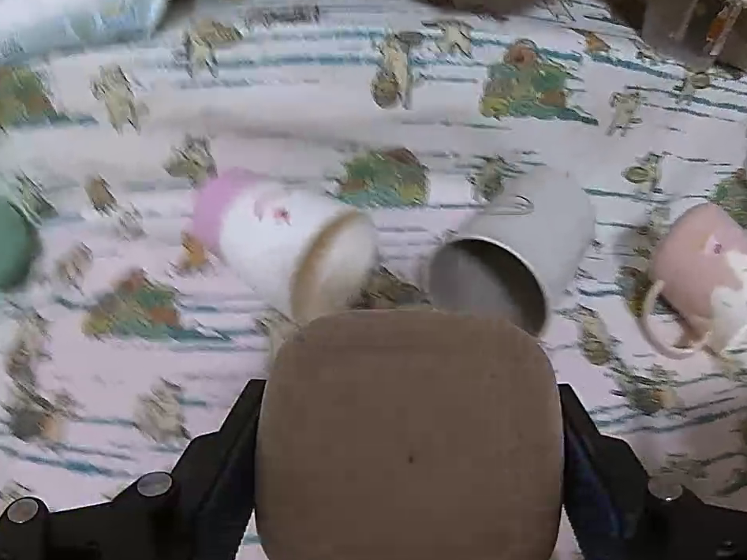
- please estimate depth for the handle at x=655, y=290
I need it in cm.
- About 32.4 cm.
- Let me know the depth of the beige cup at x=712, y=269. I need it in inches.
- About 11.2 in.
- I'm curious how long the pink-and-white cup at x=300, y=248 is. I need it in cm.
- About 12.7 cm.
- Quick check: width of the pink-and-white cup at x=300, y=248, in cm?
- About 6.6 cm.
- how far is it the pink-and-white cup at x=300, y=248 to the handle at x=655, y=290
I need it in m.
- About 0.251 m.
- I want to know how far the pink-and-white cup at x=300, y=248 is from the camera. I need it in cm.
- About 25.3 cm.
